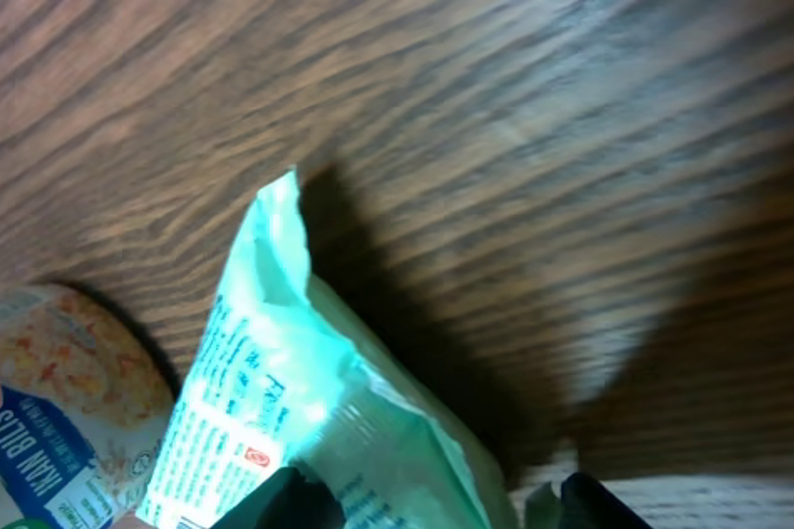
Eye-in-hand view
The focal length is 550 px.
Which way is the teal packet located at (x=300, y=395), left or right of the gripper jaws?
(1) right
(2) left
2
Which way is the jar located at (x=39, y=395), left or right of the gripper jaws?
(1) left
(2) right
1
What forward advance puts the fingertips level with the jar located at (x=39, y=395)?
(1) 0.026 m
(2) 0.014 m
1
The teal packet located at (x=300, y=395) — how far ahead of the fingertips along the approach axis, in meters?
0.008 m.
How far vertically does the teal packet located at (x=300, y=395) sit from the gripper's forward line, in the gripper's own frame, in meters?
0.016 m up.
